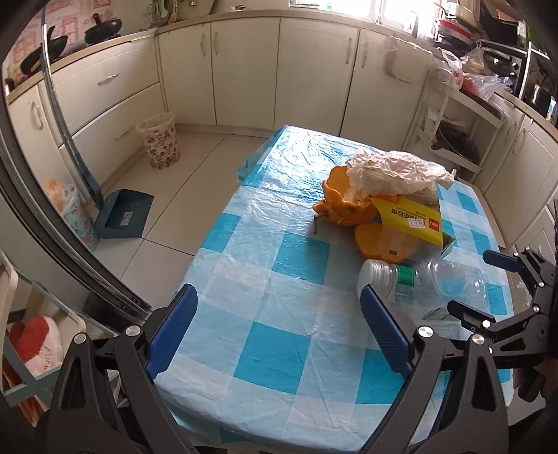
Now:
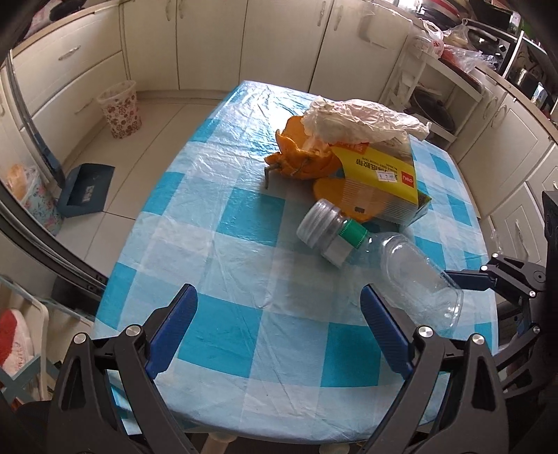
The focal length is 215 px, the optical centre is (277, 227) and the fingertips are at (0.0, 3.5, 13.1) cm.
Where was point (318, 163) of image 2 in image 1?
[360, 213]
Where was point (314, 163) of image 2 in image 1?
[357, 213]
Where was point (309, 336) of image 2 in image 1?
[348, 360]
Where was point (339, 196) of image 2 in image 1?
[377, 240]
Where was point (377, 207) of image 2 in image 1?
[407, 250]
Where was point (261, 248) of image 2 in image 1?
[310, 286]
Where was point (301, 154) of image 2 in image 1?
[346, 205]
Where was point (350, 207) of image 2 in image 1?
[385, 250]
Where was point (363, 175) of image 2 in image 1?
[397, 222]
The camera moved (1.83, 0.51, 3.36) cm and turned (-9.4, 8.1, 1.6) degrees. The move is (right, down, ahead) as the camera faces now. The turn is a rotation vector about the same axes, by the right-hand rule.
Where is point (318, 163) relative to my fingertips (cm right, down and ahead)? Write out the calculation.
Match in image 1: (360, 213)
Lens distortion: too large to triangulate
Depth ~ 18.9 cm
Right of the camera ~ 3.8 cm
Down from the camera ~ -5.8 cm
Offset = (right, down, depth) - fingertips = (3.8, -5.8, 18.9) - (0.0, 3.5, 13.1) = (3.8, -9.3, 5.8) cm
If I closed now, would that point be between the fingertips? no
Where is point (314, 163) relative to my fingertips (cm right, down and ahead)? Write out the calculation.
Match in image 1: (357, 213)
Lens distortion: too large to triangulate
Depth ~ 18.8 cm
Right of the camera ~ 3.4 cm
Down from the camera ~ -5.8 cm
Offset = (right, down, depth) - fingertips = (3.4, -5.8, 18.8) - (0.0, 3.5, 13.1) = (3.4, -9.3, 5.7) cm
If I closed now, would that point be between the fingertips? no
